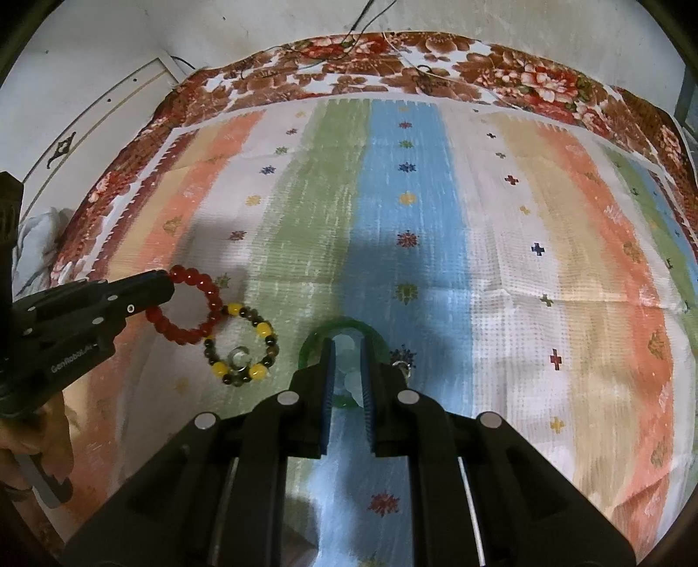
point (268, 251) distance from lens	10.8 inches
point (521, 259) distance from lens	9.0 inches
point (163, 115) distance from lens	23.9 inches
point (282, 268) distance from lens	10.3 inches
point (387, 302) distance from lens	9.0 inches
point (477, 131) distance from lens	13.7 inches
